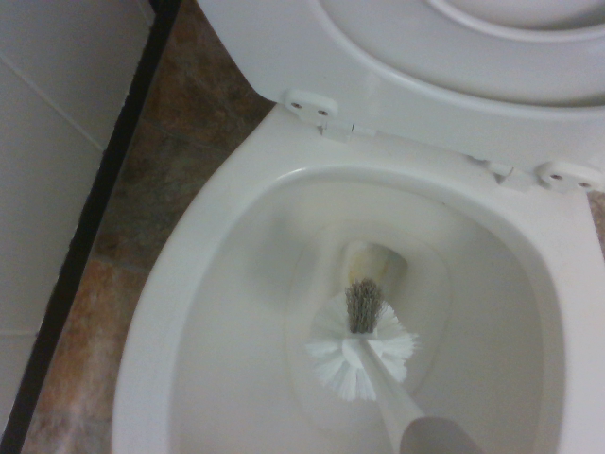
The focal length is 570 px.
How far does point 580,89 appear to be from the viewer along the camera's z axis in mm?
310

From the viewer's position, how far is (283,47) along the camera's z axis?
0.348 m

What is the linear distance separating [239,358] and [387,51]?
11.73 inches

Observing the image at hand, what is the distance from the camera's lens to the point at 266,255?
1.701 ft

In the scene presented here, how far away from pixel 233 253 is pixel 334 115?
0.140m

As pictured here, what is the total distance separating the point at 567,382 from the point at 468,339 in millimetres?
129

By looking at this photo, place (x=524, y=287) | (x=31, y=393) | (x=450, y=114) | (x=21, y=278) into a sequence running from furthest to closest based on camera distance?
(x=31, y=393), (x=21, y=278), (x=524, y=287), (x=450, y=114)

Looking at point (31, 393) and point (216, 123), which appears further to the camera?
point (216, 123)

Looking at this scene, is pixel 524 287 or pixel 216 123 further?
pixel 216 123

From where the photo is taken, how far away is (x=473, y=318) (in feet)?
1.762

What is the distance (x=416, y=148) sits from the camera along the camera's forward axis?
1.436 ft

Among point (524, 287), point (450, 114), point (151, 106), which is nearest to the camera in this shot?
point (450, 114)

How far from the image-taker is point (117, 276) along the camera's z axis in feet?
2.484

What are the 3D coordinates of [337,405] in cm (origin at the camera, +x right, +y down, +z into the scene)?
(3.3, 17.9, 55.9)

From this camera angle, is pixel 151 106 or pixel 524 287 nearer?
pixel 524 287

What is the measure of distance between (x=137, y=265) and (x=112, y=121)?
192 millimetres

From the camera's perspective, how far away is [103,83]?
650 mm

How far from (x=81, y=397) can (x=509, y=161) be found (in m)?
0.604

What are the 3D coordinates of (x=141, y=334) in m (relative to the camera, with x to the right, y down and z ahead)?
(-0.114, 0.080, 0.407)

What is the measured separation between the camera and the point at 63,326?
726 millimetres

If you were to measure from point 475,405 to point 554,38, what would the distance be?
0.327 meters

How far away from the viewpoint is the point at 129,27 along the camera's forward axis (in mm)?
676

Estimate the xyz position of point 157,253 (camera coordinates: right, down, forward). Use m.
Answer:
(-0.195, 0.044, 0.770)
